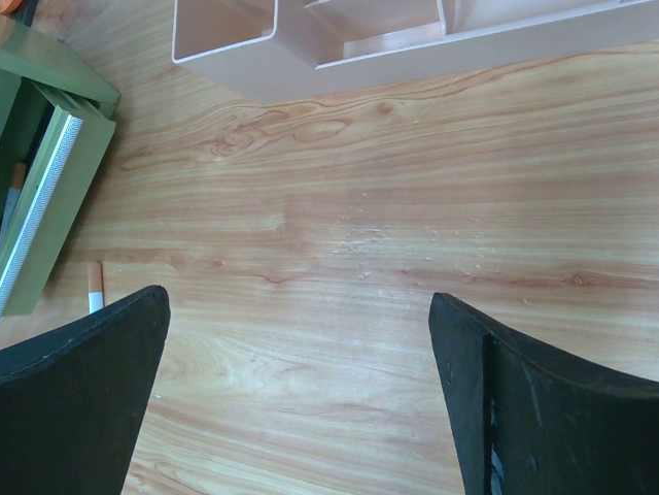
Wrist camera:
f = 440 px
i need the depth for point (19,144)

47.8 cm.

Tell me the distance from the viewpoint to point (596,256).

23.8 cm.

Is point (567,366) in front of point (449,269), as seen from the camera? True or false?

True.

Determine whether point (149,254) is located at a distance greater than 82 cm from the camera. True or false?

False.

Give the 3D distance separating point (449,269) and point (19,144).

48.5 cm.

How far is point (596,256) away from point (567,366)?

18.5 cm.

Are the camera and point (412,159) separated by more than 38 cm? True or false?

False.

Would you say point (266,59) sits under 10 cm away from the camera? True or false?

False.

